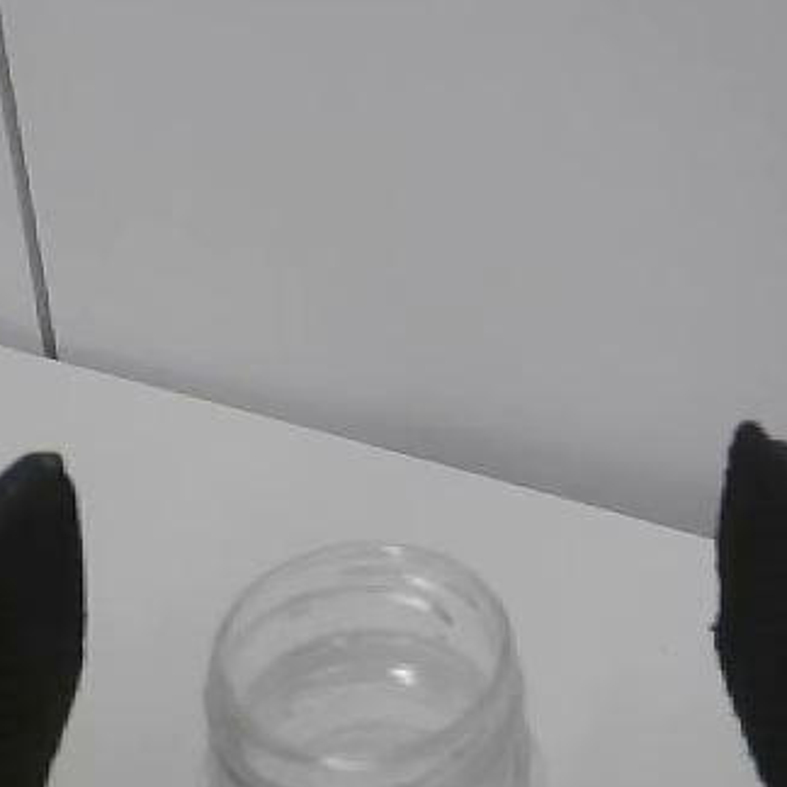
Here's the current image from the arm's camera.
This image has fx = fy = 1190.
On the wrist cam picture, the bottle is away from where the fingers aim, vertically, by 0.18 m down.
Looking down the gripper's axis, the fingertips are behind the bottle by 0.16 m.
